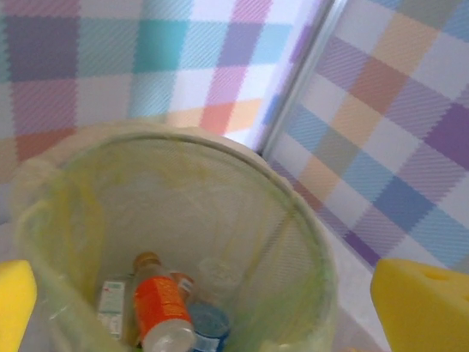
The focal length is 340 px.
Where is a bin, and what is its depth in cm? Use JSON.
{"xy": [123, 190], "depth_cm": 40.5}
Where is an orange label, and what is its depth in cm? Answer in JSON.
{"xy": [158, 300], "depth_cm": 38.8}
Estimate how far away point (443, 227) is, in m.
0.626
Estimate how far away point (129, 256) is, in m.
0.481
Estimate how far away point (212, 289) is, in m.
0.455
